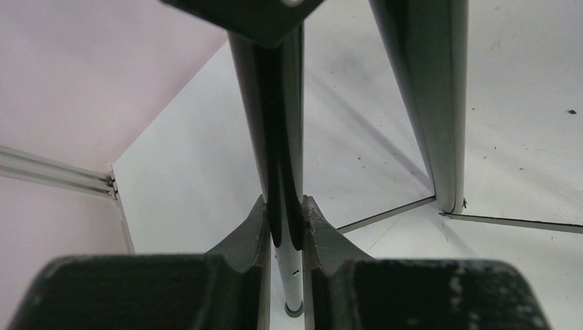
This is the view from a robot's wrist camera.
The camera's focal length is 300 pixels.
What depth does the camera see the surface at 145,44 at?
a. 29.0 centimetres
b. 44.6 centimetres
b. 44.6 centimetres
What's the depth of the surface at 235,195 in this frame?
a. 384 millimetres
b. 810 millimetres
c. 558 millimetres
a. 384 millimetres
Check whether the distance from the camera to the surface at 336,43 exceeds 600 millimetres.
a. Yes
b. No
b. No
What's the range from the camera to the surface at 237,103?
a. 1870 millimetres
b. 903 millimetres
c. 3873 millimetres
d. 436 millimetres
d. 436 millimetres
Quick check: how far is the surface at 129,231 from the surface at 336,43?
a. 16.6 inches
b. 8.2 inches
a. 16.6 inches
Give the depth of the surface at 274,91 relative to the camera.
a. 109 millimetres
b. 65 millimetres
b. 65 millimetres
